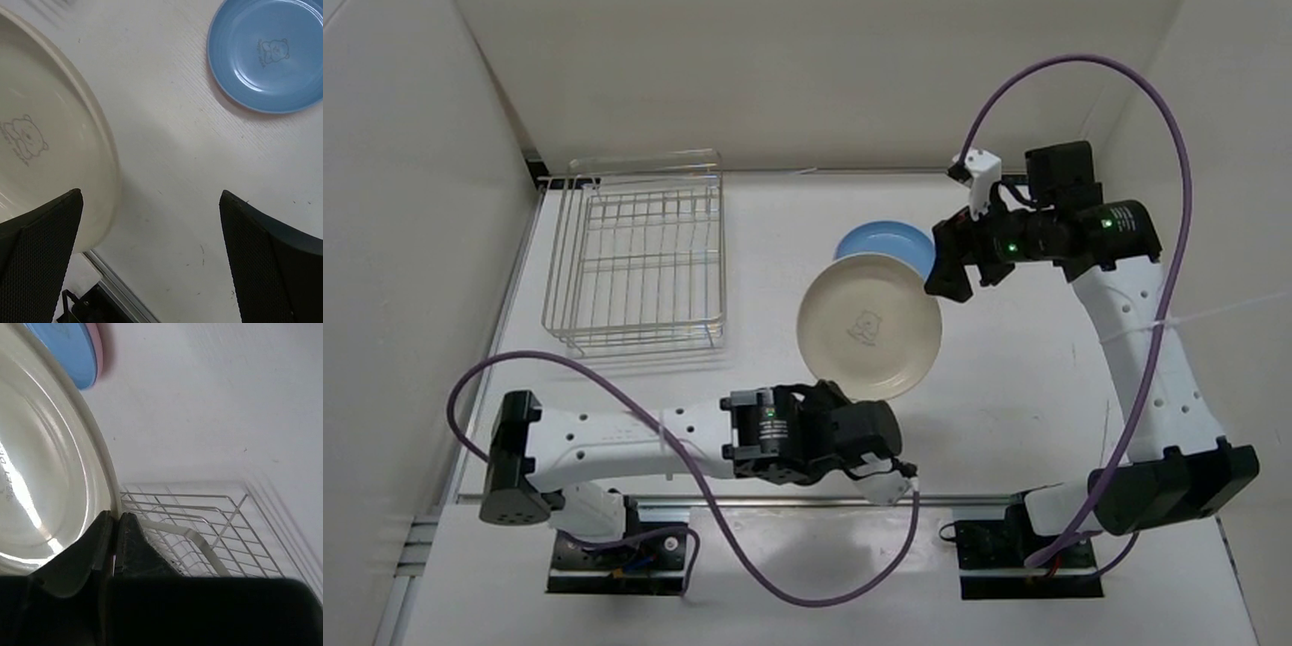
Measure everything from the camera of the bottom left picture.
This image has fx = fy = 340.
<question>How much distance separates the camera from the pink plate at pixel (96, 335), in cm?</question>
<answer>Roughly 42.0 centimetres.</answer>
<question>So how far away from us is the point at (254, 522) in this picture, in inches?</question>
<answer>Roughly 20.0 inches.</answer>
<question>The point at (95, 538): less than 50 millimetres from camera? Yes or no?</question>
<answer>No.</answer>
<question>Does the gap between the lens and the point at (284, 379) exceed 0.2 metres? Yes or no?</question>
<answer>Yes.</answer>
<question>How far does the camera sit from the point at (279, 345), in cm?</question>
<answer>Roughly 29.1 centimetres.</answer>
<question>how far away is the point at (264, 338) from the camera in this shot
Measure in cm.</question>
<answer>Roughly 29.5 centimetres.</answer>
